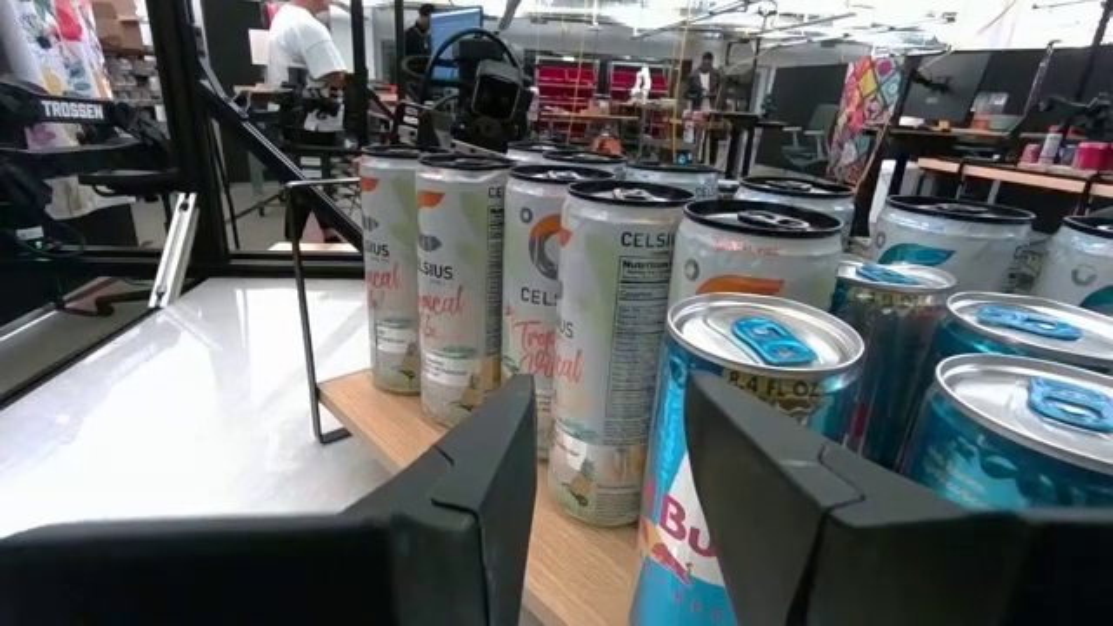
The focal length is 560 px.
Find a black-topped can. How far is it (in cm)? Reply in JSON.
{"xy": [759, 249], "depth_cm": 17.5}
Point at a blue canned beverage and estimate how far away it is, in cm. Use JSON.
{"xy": [767, 341], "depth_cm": 14.7}
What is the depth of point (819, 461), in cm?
6.9
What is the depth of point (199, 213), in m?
0.672
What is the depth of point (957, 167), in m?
3.089
